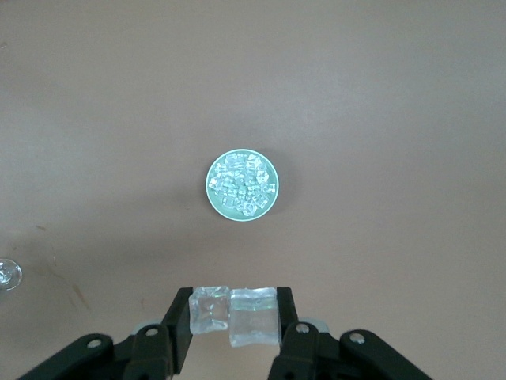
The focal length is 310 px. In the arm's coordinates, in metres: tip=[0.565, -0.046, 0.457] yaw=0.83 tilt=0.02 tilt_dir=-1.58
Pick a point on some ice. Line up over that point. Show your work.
Ice: at (208, 302)
Where the gripper would land: (234, 302)
Offset right in the picture ≈ -0.011 m
Offset up in the picture ≈ 0.009 m
Picture right, in the arm's axes = (cos(yaw), sin(yaw)) = (cos(0.83), sin(0.83)) = (0.675, 0.738)
Picture up, in the arm's axes = (-sin(yaw), cos(yaw)) = (-0.738, 0.675)
Move = offset right · picture right + offset up · picture up = -0.011 · (0.675, 0.738) + 0.009 · (-0.738, 0.675) = (-0.014, -0.002) m
New position = tip + move = (0.565, -0.046) + (-0.014, -0.002) = (0.551, -0.048) m
Length of the move = √((-0.014)² + (-0.002)²) = 0.014 m
Lined up before the move (within 0.02 m)? 0.014 < 0.02, so yes
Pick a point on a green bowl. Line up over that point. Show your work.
Green bowl: at (231, 214)
Where the gripper would land: (234, 302)
Offset right in the picture ≈ -0.036 m
Offset up in the picture ≈ -0.037 m, ignoring height (the point only appears above the landing spot because of the viewpoint)
Picture right, in the arm's axes = (cos(yaw), sin(yaw)) = (cos(0.83), sin(0.83)) = (0.675, 0.738)
Picture up, in the arm's axes = (-sin(yaw), cos(yaw)) = (-0.738, 0.675)
Move = offset right · picture right + offset up · picture up = -0.036 · (0.675, 0.738) + (-0.037) · (-0.738, 0.675) = (0.003, -0.052) m
New position = tip + move = (0.565, -0.046) + (0.003, -0.052) = (0.568, -0.098) m
Length of the move = √(0.003² + (-0.052)²) = 0.052 m
Lined up before the move (within 0.02 m)? 0.052 ≥ 0.02, so no
